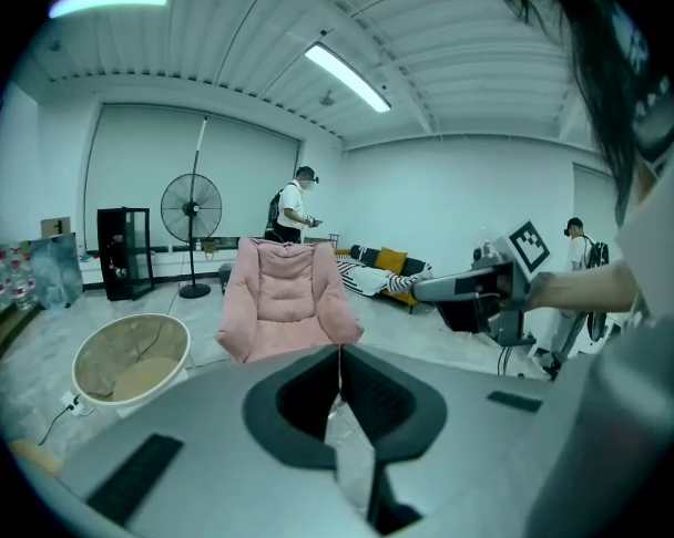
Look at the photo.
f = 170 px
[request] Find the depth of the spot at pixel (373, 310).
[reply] ~2.094 m
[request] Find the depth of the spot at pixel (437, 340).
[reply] ~1.544 m
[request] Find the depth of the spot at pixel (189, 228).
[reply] ~1.529 m
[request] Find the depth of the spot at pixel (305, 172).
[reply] ~1.830 m
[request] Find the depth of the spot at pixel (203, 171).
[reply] ~1.886 m
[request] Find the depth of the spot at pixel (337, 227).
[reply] ~3.644 m
